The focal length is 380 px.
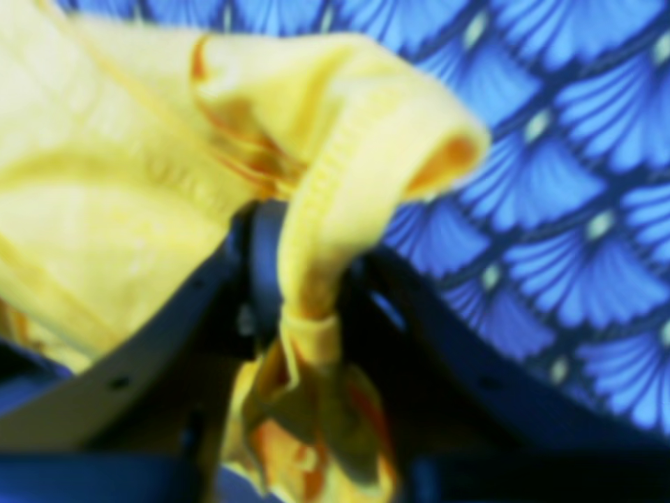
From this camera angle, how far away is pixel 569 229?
0.317ft

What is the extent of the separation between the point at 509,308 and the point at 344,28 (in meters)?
0.09

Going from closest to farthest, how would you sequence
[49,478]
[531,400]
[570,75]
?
[49,478] < [531,400] < [570,75]

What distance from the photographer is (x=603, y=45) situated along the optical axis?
0.280 feet

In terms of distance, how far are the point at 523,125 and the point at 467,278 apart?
0.04 m

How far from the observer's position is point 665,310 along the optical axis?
9.4 centimetres

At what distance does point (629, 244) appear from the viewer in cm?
9.4

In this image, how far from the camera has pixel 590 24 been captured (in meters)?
0.09

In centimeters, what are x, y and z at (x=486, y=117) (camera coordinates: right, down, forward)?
(3.6, -3.2, 9.5)

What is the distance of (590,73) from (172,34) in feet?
0.36

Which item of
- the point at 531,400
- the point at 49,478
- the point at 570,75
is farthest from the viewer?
the point at 570,75

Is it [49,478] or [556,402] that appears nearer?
[49,478]

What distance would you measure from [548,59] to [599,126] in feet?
0.06

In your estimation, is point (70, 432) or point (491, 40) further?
point (491, 40)

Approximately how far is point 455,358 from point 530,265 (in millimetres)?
49

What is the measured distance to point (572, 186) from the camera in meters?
0.09

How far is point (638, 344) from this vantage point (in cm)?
9.8

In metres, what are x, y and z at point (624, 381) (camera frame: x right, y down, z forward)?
(0.073, 0.033, 0.101)

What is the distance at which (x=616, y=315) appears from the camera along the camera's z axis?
98 mm

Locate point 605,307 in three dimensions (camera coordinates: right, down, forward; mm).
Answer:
(66, 14, 99)

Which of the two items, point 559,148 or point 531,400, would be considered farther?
point 559,148

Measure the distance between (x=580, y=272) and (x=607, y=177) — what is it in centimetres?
2.3

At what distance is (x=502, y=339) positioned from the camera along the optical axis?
0.11 metres
